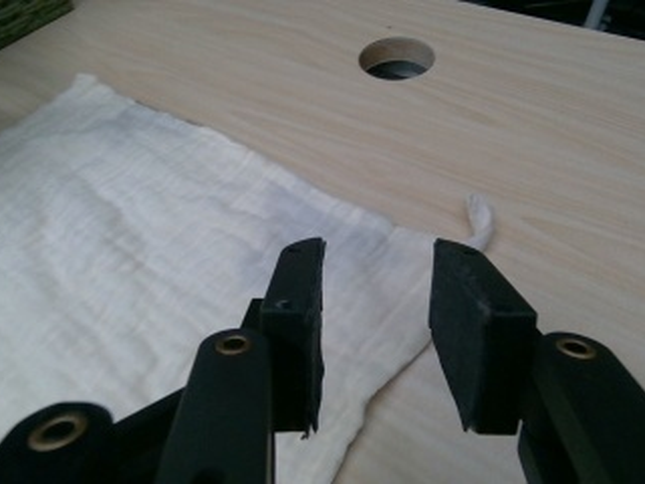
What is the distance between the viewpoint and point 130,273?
8.31 inches

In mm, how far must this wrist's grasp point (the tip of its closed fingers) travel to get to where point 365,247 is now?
91

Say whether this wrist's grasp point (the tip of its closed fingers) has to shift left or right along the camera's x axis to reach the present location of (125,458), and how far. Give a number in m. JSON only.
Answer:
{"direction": "left", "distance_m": 0.039}

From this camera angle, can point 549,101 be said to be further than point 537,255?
Yes

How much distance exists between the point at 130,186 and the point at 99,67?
0.135 m

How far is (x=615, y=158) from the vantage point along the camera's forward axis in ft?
0.705

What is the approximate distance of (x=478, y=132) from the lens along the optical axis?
237mm

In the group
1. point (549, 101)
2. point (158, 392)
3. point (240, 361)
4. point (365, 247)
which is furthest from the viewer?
point (549, 101)

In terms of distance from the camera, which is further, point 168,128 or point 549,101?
point 168,128

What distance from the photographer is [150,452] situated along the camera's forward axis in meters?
0.063

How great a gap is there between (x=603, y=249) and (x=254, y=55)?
247 mm

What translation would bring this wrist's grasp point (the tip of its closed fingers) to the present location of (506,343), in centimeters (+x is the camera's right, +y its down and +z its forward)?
(1.8, 1.0, -4.2)

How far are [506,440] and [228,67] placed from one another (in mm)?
274

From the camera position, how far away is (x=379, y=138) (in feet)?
0.800

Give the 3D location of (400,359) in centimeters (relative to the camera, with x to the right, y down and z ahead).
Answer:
(3.0, 4.6, 17.0)

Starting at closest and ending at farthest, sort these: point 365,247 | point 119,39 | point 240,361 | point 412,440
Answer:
point 240,361 → point 412,440 → point 365,247 → point 119,39

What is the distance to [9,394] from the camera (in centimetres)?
18.3

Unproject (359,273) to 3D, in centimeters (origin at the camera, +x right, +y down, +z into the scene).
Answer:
(1.7, 1.4, 19.5)

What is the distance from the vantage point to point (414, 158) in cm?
23.2

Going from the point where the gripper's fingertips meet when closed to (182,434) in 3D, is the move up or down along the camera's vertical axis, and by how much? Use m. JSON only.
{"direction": "down", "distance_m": 0.017}

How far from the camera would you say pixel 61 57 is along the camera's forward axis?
33.8cm

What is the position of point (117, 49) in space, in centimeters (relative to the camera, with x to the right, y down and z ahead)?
(-15.5, -14.6, 33.4)

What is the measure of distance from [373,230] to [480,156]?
73 millimetres

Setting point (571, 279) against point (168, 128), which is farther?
point (168, 128)

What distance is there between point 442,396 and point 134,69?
0.973 ft

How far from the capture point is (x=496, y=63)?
270 mm

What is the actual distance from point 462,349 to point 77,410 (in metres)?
0.062
